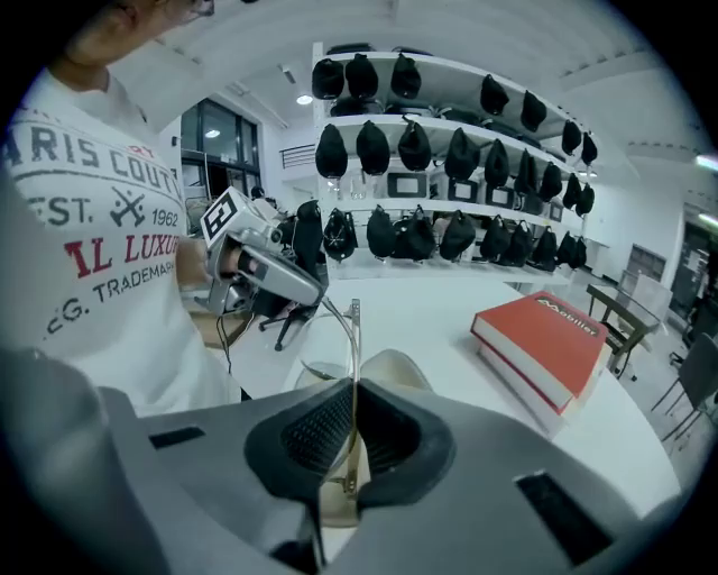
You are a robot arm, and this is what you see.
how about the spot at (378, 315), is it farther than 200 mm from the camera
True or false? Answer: True
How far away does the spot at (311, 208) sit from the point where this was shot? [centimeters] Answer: About 119.0 cm
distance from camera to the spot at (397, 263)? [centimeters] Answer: About 100.8 cm
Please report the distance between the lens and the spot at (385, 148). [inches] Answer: About 22.9 in
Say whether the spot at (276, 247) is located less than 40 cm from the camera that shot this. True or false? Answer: True
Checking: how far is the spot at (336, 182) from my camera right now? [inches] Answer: About 28.7 in
